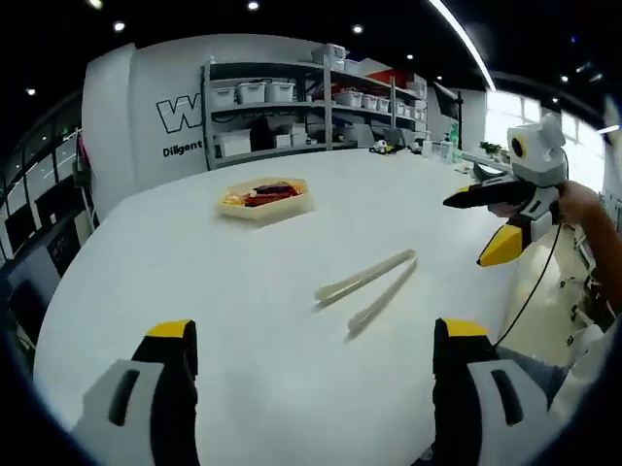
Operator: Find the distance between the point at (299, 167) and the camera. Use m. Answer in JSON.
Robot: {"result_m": 0.833}
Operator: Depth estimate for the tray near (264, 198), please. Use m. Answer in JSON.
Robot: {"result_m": 0.380}
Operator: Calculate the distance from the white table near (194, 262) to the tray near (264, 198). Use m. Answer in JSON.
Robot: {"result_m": 0.180}
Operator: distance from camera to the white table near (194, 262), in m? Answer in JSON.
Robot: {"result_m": 0.260}
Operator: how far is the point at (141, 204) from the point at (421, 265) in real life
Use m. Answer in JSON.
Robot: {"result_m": 0.879}
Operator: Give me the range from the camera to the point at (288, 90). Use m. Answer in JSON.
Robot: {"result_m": 1.938}
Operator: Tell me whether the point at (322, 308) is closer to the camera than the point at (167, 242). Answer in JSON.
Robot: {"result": true}
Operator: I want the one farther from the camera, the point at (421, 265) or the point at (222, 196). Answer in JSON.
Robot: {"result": "point at (222, 196)"}
